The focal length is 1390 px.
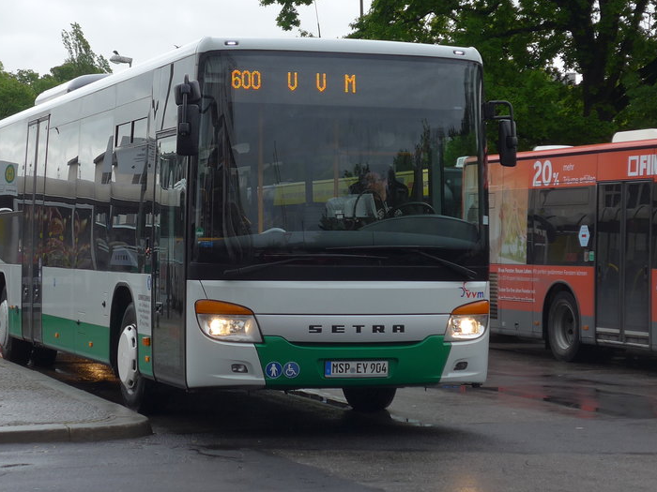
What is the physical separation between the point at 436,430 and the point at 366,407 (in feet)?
4.56

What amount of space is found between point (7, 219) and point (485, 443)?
8.77 m

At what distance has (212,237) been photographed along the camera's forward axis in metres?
10.6

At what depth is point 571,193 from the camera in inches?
782

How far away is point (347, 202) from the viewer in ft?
35.2

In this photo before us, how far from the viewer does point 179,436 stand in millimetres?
11133

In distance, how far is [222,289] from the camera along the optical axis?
34.8 ft

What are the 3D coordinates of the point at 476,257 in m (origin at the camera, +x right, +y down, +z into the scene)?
(1.18, 0.09, 11.20)

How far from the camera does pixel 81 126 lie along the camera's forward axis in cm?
1452

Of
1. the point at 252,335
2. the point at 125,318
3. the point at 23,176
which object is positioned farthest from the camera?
the point at 23,176

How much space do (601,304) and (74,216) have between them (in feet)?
26.1

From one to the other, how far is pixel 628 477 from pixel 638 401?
5.45 meters

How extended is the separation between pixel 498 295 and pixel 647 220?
3.97 metres

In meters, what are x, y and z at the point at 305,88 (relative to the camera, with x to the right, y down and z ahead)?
(-0.18, -1.24, 10.85)

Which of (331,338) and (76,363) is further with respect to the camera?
(76,363)

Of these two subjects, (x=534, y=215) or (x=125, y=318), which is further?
(x=534, y=215)

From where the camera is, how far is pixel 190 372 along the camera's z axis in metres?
10.7

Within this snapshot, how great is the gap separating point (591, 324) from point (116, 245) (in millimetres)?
8585

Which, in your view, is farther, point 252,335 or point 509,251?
point 509,251

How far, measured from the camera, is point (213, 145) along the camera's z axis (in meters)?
10.6

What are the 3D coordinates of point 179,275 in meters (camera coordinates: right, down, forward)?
(-1.17, 0.24, 10.92)

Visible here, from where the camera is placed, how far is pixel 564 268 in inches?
787

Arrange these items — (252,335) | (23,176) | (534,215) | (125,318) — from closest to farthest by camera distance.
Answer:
1. (252,335)
2. (125,318)
3. (23,176)
4. (534,215)
